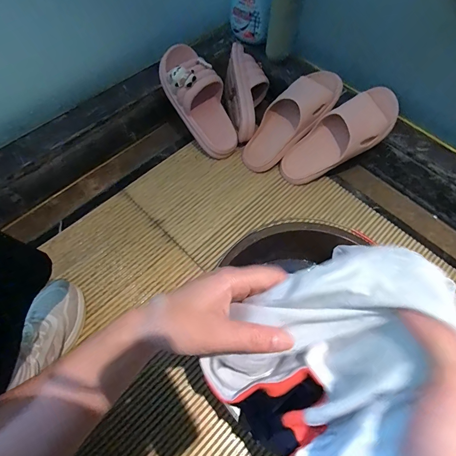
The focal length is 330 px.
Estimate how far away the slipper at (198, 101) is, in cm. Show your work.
Opposite edges: (168, 49), (234, 150)
Real span across the line of sight ~ 25.9 cm
Span in the image = sqrt((234 - 168)**2 + (150 - 49)**2) = 121 px
Depth = focal length * real span / span in the image = 330 * 25.9 / 121 = 70.6 cm
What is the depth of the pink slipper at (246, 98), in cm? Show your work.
Opposite edges: (253, 58), (238, 142)
Real span across the line of sight ~ 19.8 cm
Span in the image = sqrt((253 - 238)**2 + (142 - 58)**2) = 85 px
Depth = focal length * real span / span in the image = 330 * 19.8 / 85 = 76.9 cm
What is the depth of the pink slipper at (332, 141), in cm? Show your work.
Opposite edges: (280, 173), (398, 100)
Real span across the line of sight ~ 28.4 cm
Span in the image = sqrt((398 - 280)**2 + (173 - 100)**2) = 139 px
Depth = focal length * real span / span in the image = 330 * 28.4 / 139 = 67.4 cm
